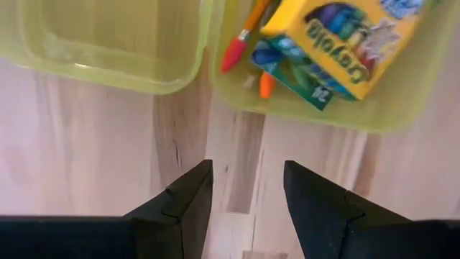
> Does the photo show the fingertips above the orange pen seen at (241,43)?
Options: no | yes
no
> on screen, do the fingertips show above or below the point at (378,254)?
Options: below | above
above
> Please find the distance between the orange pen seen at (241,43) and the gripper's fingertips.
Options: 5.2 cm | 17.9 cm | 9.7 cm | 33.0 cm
9.7 cm
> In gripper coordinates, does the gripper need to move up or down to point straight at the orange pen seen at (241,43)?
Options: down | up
up
